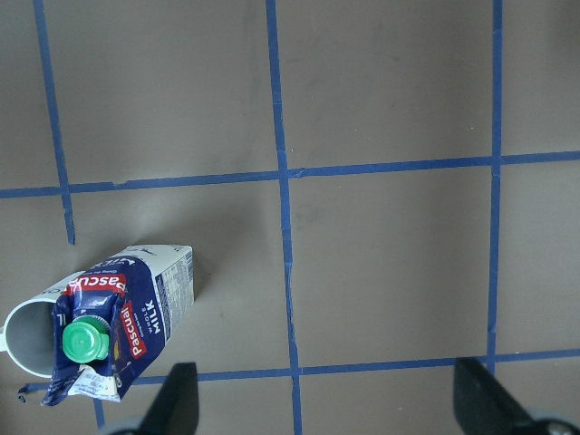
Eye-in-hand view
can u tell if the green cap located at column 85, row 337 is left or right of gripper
left
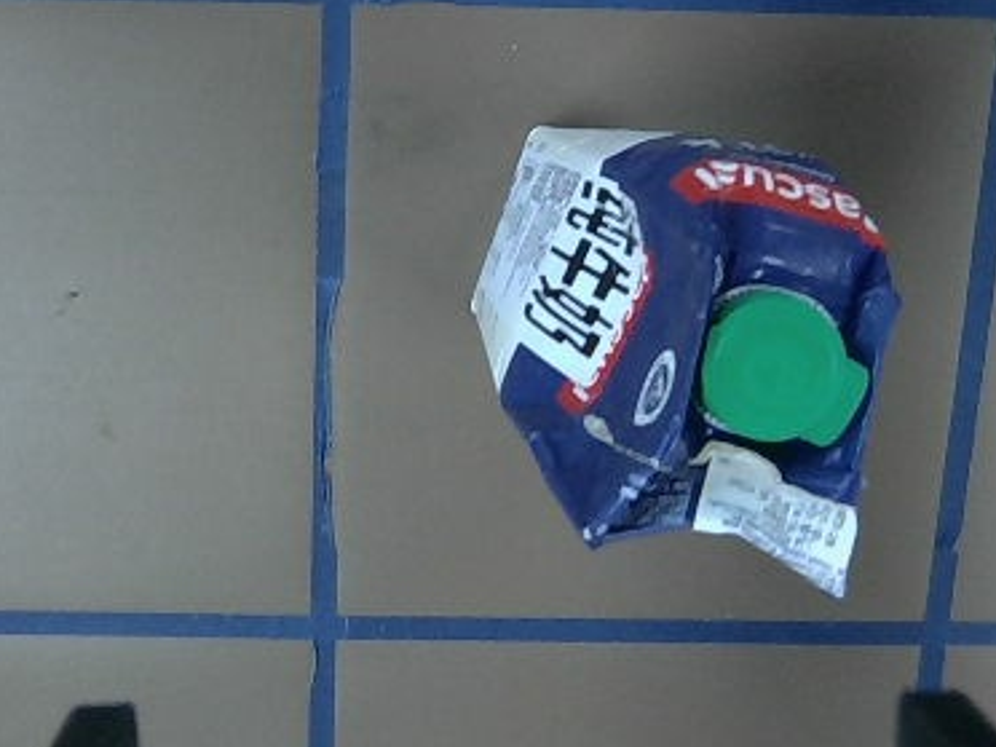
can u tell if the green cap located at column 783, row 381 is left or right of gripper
right
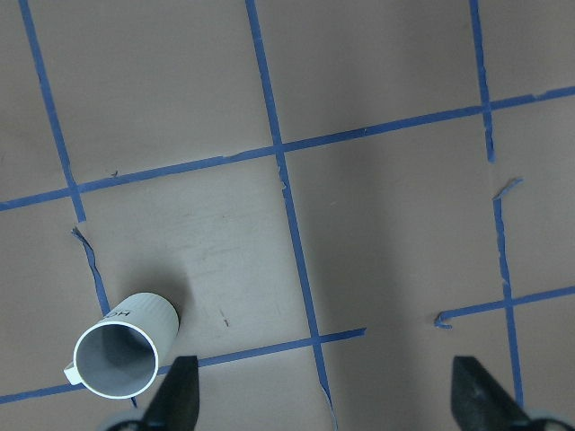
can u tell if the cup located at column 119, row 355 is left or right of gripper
left
